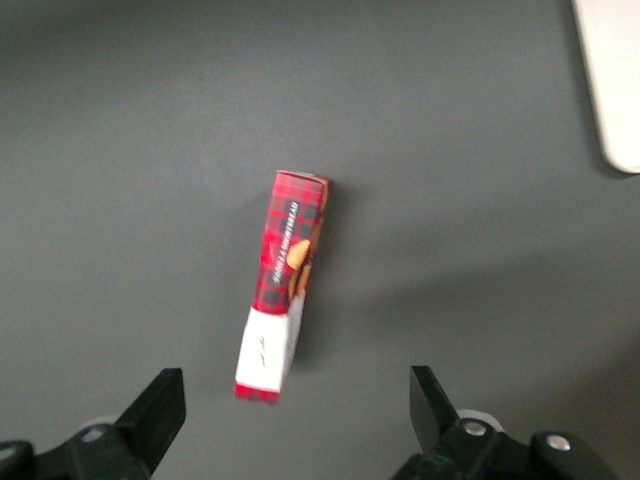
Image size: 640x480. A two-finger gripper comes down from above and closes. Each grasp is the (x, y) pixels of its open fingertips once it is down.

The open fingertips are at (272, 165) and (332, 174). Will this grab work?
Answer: No

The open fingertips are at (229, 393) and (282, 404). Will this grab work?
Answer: No

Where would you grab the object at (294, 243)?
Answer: [[249, 280], [306, 293]]

